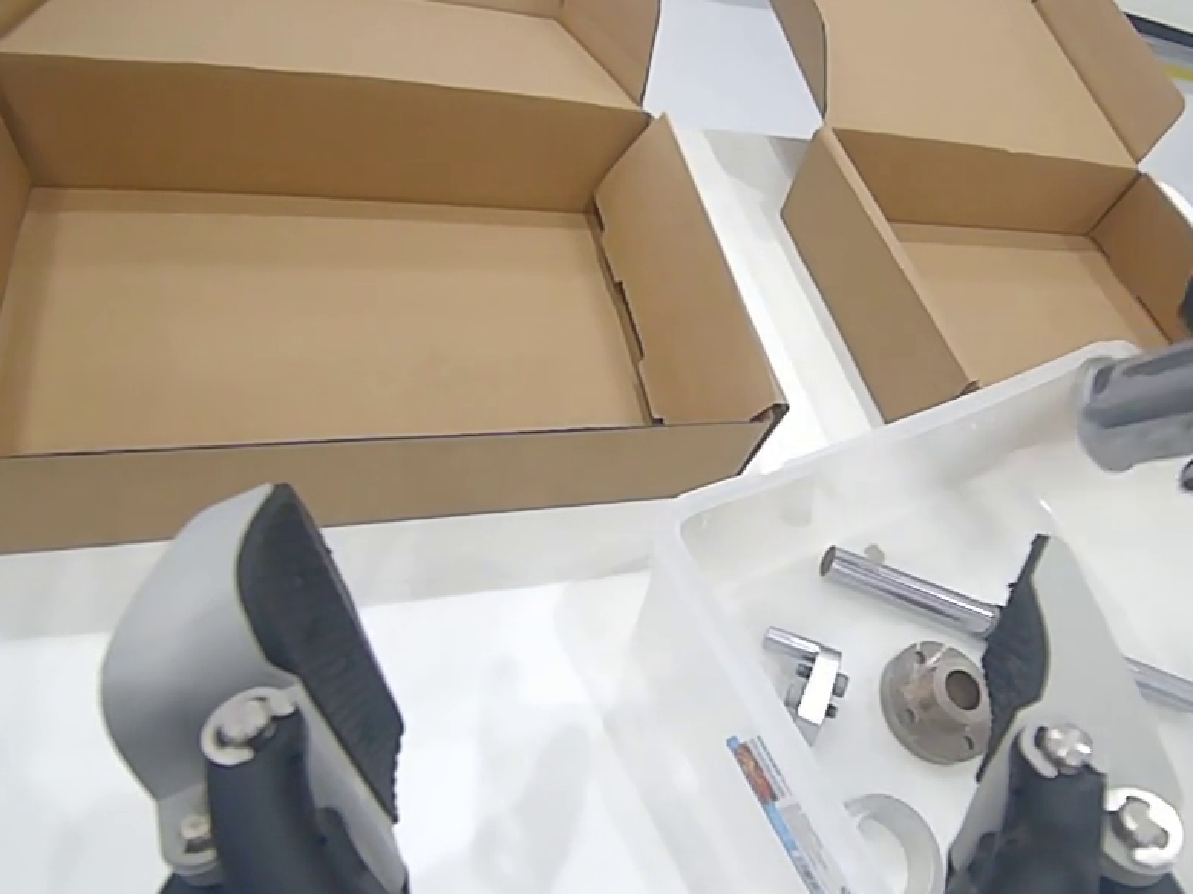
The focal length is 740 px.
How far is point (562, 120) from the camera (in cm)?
40.3
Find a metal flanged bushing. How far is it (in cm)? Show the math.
Position in the image: (934, 704)
Edge pixels: (918, 644), (952, 763)
Span in the image = √((952 − 918)² + (763 − 644)²) = 124 px
Actual span ≈ 5.4 cm
Depth = focal length × actual span ÷ span in the image = 740 × 5.4 ÷ 124 = 32.2 cm
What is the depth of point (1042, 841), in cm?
7.3
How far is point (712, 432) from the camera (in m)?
0.31
